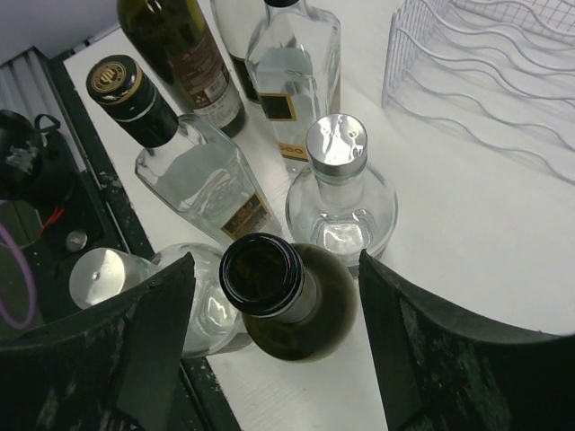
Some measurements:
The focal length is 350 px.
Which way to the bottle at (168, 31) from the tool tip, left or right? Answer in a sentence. The lateral correction needed for the bottle at (168, 31) is to the left.
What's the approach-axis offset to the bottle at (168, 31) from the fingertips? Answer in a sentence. In the gripper's forward direction, the gap from the tips to the bottle at (168, 31) measures 24.6 cm.
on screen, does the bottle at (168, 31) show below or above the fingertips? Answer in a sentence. The bottle at (168, 31) appears above the fingertips in the photo.
